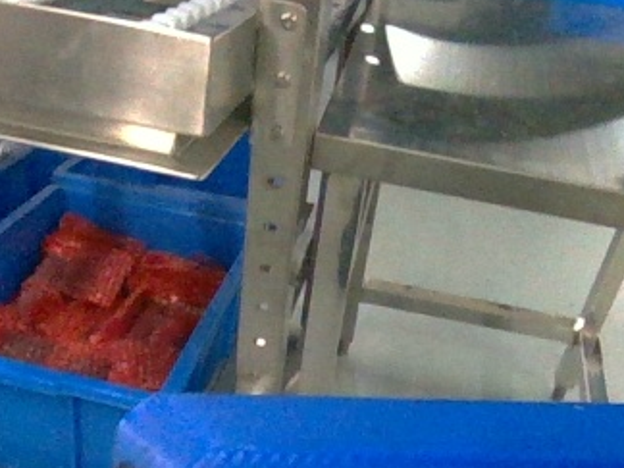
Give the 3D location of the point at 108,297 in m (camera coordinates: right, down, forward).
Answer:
(-0.287, 0.090, 1.084)

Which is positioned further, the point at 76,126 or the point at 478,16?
the point at 478,16

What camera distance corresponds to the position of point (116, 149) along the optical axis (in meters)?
0.576

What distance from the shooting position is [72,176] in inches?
48.73

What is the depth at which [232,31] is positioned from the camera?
57.2 cm

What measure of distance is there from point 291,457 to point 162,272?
1085mm

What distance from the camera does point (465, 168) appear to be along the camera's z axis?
72.3 cm

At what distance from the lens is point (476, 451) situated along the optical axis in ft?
0.237

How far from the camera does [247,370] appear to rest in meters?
0.851

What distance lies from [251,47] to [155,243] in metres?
0.655

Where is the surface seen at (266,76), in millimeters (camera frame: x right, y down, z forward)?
(-38, -132, 664)

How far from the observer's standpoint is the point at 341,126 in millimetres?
750

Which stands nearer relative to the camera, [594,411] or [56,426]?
[594,411]

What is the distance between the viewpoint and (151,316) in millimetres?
1099

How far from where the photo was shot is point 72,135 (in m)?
0.578

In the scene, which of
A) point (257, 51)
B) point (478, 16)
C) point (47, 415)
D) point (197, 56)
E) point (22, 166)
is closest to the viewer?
point (197, 56)

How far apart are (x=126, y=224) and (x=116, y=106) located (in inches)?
27.56

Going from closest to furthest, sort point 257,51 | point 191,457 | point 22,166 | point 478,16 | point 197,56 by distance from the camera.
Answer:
point 191,457, point 197,56, point 257,51, point 478,16, point 22,166

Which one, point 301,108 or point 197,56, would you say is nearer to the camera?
point 197,56

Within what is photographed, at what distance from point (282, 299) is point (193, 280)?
14.61 inches

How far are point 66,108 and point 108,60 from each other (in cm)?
5.1

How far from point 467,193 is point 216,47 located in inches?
11.87

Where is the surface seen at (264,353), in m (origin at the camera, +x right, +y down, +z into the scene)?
(-0.052, 0.132, 0.839)
